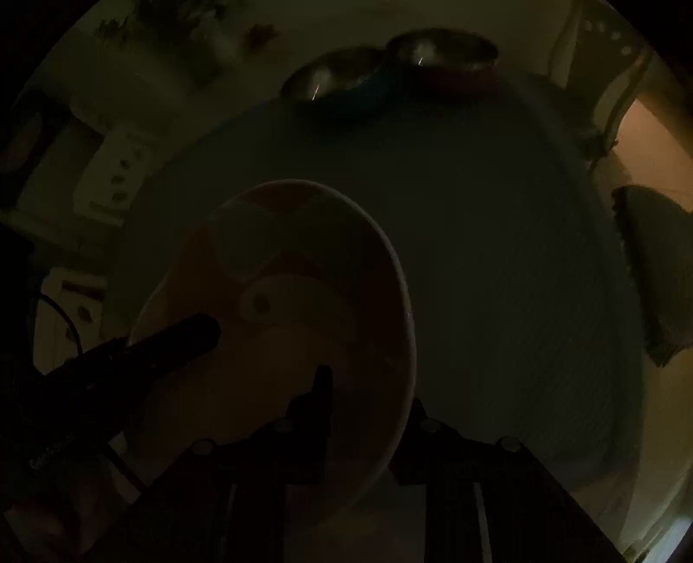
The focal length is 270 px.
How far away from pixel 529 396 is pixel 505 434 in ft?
0.093

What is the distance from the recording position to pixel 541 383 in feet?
0.435

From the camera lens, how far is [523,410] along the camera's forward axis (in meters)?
0.133

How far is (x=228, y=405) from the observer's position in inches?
4.90

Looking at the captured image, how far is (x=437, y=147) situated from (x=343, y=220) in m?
0.164

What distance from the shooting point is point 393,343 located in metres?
0.089

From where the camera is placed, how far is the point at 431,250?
17.8 centimetres

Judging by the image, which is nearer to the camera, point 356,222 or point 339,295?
point 356,222

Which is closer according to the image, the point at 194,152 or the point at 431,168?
the point at 431,168

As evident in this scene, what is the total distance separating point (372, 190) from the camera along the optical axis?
204 mm

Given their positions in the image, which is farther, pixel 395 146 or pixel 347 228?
pixel 395 146

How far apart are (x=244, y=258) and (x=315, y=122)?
22.5 centimetres

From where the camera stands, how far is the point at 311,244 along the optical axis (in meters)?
0.117

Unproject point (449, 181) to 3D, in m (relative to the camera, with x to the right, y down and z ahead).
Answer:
(0.079, -0.099, 0.184)

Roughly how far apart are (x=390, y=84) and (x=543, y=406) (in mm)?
297

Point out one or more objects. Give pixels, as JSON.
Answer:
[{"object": "dark mat", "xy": [650, 269]}]

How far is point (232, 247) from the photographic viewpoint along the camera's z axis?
0.125 meters

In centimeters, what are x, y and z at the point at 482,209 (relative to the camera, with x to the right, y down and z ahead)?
(9.9, -7.2, 17.1)
